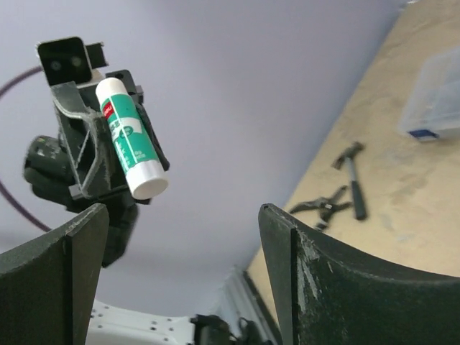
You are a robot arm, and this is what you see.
### Planning a pinch grasp: is the small white cap seen at column 146, row 175 narrower than the 4 cm finger gap?
yes

### Is it the small dark-handled hammer or the small white cap seen at column 146, row 175 that's closer to the camera?
small white cap

### Judging from the image, how far is the small white cap seen at column 146, row 175 from the small dark-handled hammer seen at column 347, row 157 (centimeters)? Just the number.
55.4

